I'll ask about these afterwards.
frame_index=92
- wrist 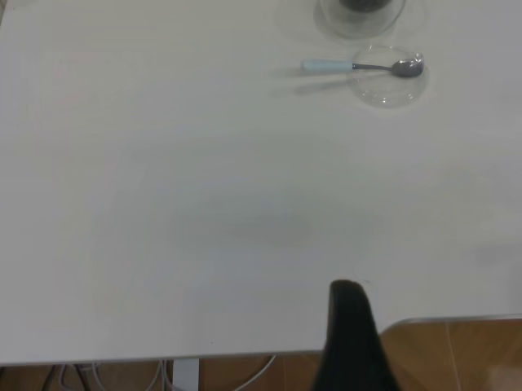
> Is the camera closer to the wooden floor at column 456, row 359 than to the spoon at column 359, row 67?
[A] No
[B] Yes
A
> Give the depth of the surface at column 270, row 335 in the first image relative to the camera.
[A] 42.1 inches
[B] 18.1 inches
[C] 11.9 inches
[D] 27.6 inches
B
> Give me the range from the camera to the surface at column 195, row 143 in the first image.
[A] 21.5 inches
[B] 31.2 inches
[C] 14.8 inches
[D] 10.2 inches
A
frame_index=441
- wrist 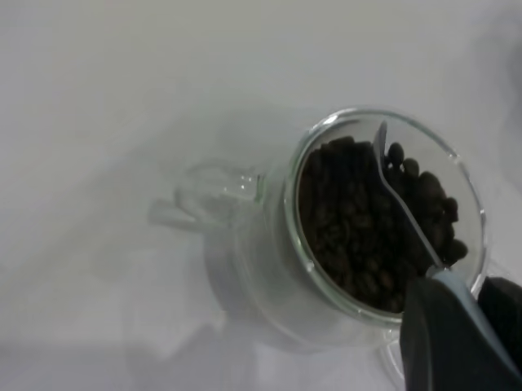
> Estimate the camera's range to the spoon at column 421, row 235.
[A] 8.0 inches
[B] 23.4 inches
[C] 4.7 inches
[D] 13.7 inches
A
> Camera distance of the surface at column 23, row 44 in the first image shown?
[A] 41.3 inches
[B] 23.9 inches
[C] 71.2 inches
B
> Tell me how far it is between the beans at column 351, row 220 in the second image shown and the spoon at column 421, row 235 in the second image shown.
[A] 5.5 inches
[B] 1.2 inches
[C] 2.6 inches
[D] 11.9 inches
B
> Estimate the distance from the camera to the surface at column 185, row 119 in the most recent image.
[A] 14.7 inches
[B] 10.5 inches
B
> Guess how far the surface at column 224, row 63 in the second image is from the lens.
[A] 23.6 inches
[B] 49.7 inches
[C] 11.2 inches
C
